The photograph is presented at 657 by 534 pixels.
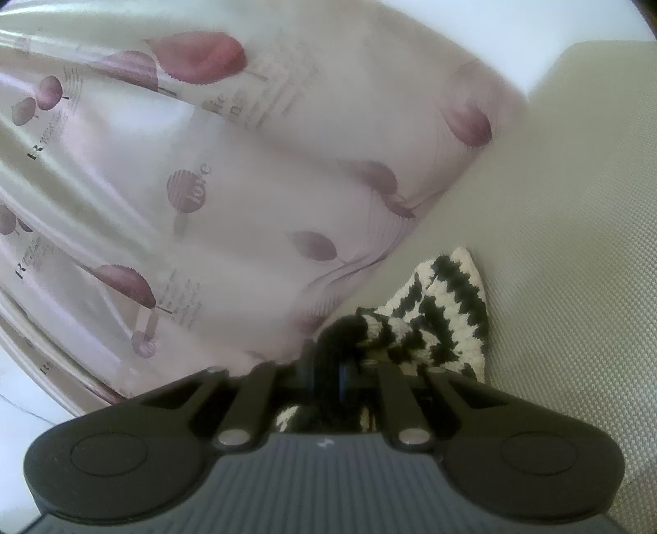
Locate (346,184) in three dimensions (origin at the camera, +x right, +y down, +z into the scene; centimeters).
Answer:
(2.2, -13.2, 41.6)

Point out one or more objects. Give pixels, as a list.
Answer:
- garment (345, 333)

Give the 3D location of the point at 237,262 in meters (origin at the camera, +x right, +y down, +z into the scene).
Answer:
(-0.161, -0.027, 0.510)

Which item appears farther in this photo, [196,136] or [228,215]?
[228,215]

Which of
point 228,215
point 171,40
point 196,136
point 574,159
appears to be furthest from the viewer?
point 228,215

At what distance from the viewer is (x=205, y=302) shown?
532 mm

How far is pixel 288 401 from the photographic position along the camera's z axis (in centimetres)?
8.4

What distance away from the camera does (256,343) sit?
2.007ft

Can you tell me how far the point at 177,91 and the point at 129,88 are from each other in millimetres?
107

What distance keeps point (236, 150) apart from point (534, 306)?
39.9cm

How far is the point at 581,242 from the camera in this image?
180 millimetres

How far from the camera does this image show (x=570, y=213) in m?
0.201

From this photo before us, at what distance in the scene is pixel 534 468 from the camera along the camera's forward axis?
4.1 cm

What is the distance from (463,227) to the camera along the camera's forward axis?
33.9 cm

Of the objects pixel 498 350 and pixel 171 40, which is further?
pixel 171 40

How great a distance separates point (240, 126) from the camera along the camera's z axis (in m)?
0.362

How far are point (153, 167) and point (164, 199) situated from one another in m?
0.057
